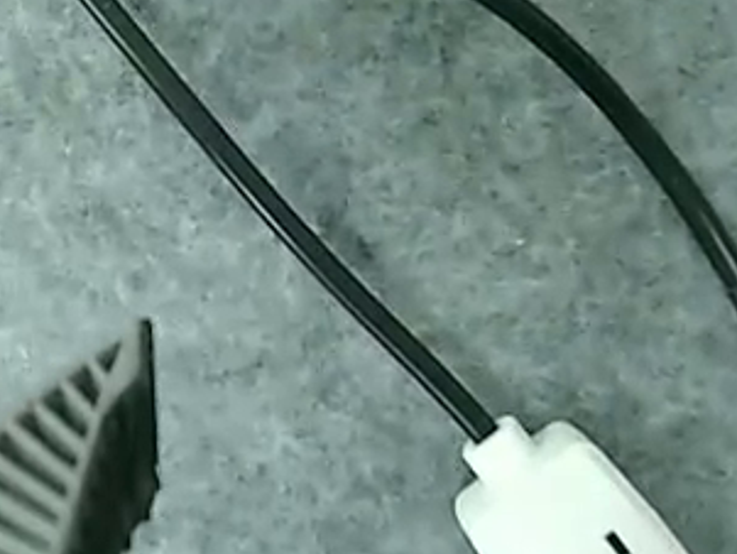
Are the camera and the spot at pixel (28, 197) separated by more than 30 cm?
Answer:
no
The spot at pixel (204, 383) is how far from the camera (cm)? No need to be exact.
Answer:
20 cm
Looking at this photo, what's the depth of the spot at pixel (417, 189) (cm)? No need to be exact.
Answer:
20 cm
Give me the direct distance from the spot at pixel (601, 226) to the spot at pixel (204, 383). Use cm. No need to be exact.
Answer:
8 cm
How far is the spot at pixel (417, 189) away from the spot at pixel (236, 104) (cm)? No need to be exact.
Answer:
4 cm
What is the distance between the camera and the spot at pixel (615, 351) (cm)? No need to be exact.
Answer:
21 cm
